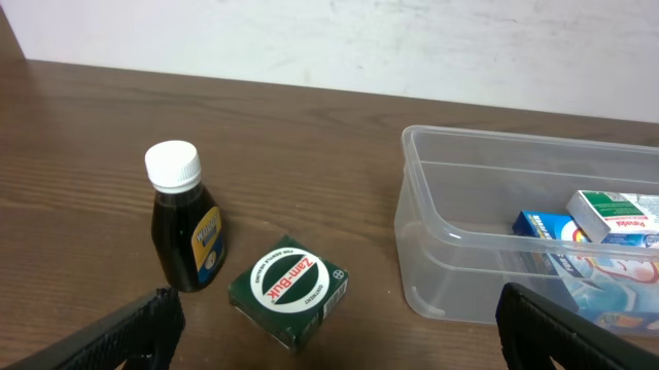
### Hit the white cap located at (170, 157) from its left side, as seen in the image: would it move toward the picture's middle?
Yes.

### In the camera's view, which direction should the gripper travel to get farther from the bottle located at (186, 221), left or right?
Right.

